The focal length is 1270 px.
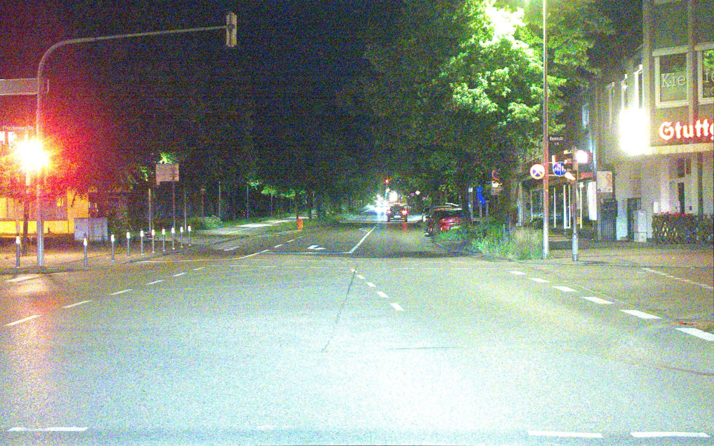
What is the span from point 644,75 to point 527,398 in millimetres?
35907

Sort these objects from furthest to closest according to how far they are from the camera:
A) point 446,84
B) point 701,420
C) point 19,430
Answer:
point 446,84 > point 701,420 > point 19,430

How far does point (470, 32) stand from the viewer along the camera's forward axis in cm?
4011

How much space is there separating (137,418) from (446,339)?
6.19m

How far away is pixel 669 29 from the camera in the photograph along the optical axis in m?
40.4

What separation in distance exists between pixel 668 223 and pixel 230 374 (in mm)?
31091

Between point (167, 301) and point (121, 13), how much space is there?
40313 mm

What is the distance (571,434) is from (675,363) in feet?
14.0

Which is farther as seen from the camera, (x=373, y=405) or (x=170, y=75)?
(x=170, y=75)

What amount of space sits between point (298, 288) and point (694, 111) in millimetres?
20264

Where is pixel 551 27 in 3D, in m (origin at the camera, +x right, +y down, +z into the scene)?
(6.15, -5.93, 39.76)

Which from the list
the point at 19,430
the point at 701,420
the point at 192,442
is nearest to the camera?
the point at 192,442

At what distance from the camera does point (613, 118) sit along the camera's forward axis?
2017 inches

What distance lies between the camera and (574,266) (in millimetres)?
33059

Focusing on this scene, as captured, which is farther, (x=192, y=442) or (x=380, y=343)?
(x=380, y=343)

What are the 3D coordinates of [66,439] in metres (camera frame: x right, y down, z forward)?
(-1.88, 1.43, 8.31)

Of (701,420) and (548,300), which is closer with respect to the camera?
(701,420)

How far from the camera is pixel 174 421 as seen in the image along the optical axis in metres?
8.92

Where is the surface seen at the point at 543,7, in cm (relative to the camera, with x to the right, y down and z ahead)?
(593, -660, 4000)

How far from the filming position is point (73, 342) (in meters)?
13.9

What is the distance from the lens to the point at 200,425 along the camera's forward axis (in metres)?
8.83

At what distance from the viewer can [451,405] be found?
970 cm

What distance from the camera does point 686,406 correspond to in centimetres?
997
